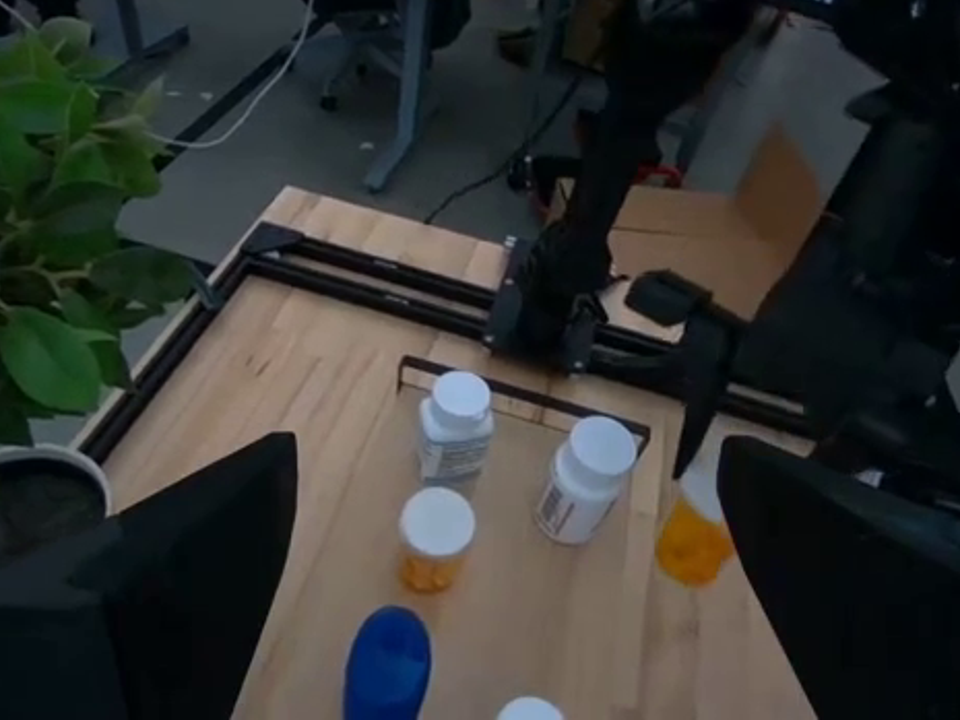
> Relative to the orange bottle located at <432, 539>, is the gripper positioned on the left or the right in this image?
right
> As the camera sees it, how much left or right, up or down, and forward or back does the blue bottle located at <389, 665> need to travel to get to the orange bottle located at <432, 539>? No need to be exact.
2 centimeters to the right, 4 centimeters up and 8 centimeters forward
